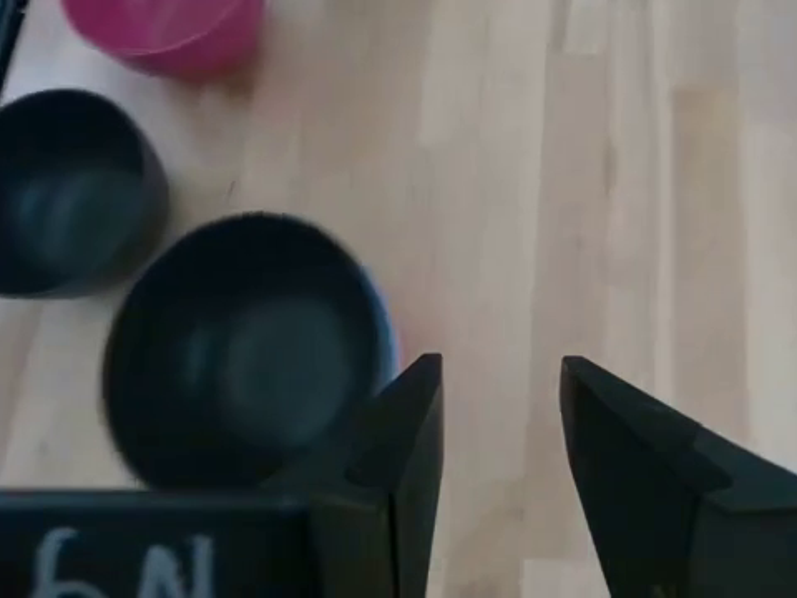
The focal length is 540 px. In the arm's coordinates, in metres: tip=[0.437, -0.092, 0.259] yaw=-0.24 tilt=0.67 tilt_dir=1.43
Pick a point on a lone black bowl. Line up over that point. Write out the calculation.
Lone black bowl: pixel (53, 190)
Spot straight below the gripper: (485, 441)
Error right in the picture ≈ -0.327 m
Error up in the picture ≈ 0.182 m
Picture right, in the arm's axes = (cos(yaw), sin(yaw)) = (cos(-0.24), sin(-0.24)) = (0.971, -0.238)
Picture up, in the arm's axes = (-sin(yaw), cos(yaw)) = (0.238, 0.971)
Move = error right * picture right + error up * picture up = -0.327 * (0.971, -0.238) + 0.182 * (0.238, 0.971) = (-0.274, 0.255) m
New position = tip + move = (0.437, -0.092) + (-0.274, 0.255) = (0.163, 0.163) m
Length of the move = sqrt((-0.274)^2 + 0.255^2) = 0.374 m
Lined up before moving (within 0.02 m)? 0.374 >= 0.02, so no
